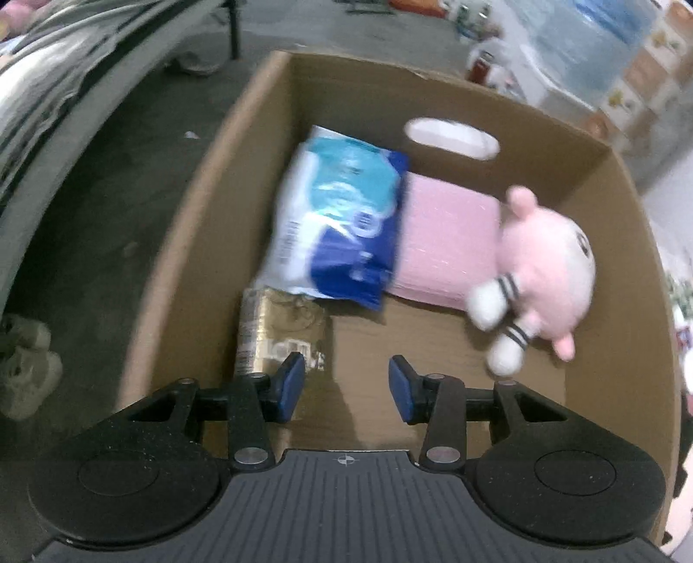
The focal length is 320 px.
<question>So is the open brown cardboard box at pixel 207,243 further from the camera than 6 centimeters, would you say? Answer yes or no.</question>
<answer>yes</answer>
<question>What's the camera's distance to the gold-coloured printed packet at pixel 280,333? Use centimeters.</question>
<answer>17 centimeters</answer>
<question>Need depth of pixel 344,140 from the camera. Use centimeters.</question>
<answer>23 centimeters</answer>
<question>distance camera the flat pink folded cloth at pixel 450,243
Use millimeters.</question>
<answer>224 millimeters</answer>
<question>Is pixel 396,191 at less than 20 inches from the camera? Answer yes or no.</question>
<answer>yes</answer>
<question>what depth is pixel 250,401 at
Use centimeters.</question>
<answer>8 centimeters</answer>
